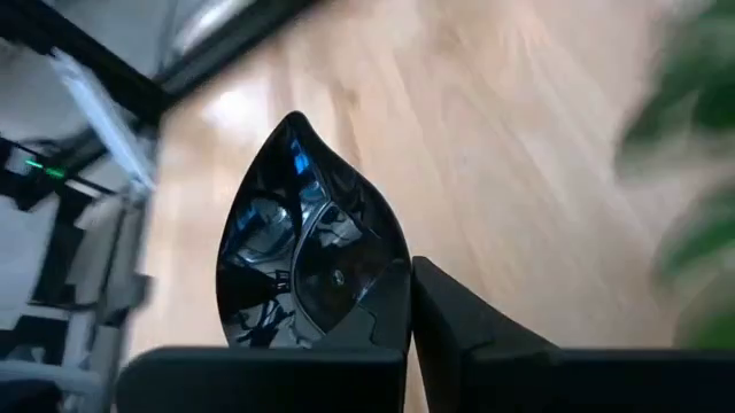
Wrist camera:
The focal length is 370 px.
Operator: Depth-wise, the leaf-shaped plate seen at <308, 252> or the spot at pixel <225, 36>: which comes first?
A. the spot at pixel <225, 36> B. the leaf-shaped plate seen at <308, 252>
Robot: B. the leaf-shaped plate seen at <308, 252>
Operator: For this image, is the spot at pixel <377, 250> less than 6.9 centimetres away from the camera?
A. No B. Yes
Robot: A. No
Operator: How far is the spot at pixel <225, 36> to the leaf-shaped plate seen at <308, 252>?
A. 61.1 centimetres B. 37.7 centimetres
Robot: B. 37.7 centimetres
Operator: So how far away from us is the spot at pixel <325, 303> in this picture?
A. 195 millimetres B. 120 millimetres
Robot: B. 120 millimetres
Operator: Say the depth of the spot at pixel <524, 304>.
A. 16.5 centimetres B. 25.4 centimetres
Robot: A. 16.5 centimetres
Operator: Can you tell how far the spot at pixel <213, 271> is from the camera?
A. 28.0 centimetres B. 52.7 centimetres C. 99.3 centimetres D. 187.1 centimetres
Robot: A. 28.0 centimetres
